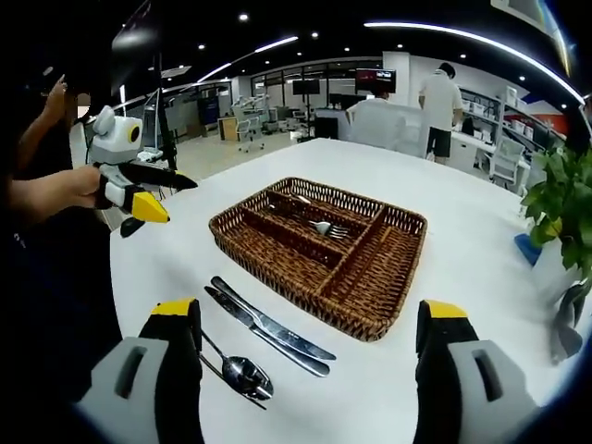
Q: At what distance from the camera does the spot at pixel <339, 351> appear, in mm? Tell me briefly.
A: The estimated depth of the spot at pixel <339, 351> from the camera is 196mm.
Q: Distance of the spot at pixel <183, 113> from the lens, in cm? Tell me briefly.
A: The distance between the lens and the spot at pixel <183, 113> is 461cm.
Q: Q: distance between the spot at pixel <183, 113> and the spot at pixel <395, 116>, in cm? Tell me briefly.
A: Between the spot at pixel <183, 113> and the spot at pixel <395, 116>, the distance is 633cm.
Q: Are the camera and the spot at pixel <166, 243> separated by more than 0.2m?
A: yep
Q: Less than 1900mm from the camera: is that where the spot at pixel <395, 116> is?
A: yep
